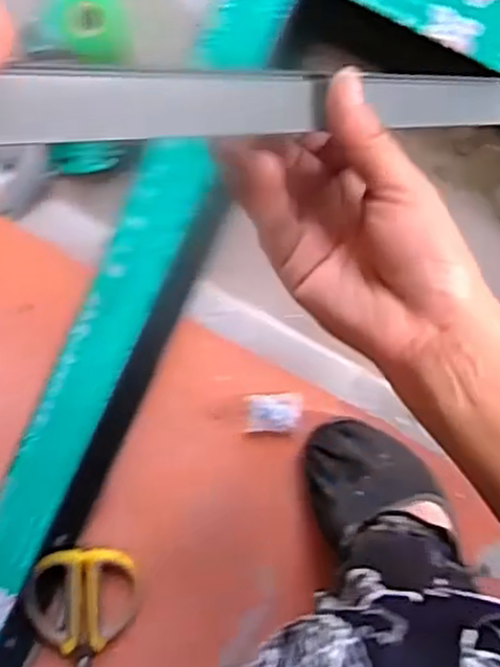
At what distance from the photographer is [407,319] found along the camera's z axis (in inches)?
12.53

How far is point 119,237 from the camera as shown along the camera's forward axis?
0.51m

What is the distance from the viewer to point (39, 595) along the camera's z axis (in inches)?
23.44

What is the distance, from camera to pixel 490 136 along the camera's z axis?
1.850ft

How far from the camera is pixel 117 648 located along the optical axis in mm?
620

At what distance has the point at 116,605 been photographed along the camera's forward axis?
609 mm

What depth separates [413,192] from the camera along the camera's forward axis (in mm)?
309

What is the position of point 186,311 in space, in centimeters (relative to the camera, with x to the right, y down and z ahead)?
(-4.8, -1.8, 56.4)

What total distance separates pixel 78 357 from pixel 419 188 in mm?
294

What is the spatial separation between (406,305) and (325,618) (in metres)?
0.14

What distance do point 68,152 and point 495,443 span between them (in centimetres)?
37.3

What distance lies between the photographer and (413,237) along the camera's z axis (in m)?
0.31

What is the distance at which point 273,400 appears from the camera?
1.918 feet

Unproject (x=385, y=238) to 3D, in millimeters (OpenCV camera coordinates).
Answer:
(58, -41, 316)

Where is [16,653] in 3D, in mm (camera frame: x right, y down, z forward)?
(-193, 264, 623)
